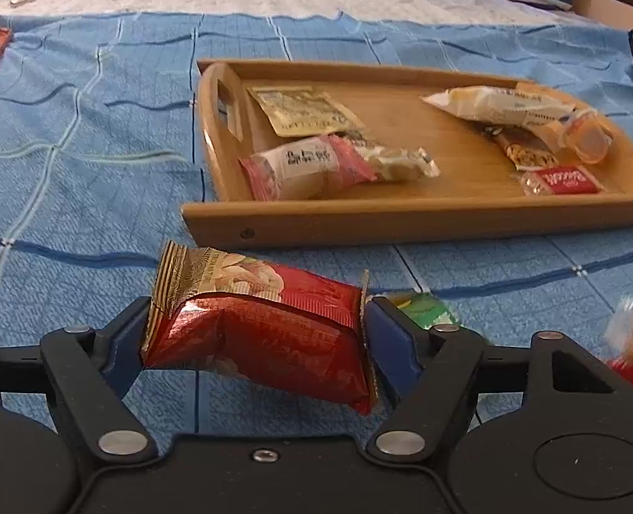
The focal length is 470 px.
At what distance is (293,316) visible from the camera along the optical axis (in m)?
0.135

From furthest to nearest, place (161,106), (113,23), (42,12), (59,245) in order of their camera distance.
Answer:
1. (42,12)
2. (113,23)
3. (161,106)
4. (59,245)

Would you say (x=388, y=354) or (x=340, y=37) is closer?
(x=388, y=354)

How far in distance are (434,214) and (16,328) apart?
0.211 meters

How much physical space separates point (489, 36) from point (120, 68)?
1.790 feet

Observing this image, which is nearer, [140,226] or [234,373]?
[234,373]

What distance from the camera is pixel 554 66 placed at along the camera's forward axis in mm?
615

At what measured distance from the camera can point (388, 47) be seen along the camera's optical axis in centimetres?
53.5

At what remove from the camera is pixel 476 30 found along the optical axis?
30.04 inches

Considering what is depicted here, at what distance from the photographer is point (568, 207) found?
26.8cm

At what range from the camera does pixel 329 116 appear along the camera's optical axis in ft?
1.078

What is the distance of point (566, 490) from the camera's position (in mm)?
52

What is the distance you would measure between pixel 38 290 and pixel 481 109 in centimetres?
32.3

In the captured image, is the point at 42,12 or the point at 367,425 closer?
the point at 367,425

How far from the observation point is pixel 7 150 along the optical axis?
27.8 centimetres

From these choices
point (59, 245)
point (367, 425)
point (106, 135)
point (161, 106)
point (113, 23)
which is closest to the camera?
point (367, 425)

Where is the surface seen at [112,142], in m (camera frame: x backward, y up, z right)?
(-0.299, 0.078, -0.141)

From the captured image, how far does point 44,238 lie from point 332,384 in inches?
6.71

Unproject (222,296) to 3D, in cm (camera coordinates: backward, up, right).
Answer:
(-13.6, -1.2, -2.7)

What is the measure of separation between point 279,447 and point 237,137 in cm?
26.9

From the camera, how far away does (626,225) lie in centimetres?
29.4

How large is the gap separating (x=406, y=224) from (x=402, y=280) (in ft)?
0.110

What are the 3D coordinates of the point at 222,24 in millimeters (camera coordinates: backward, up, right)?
(-608, 331, -130)
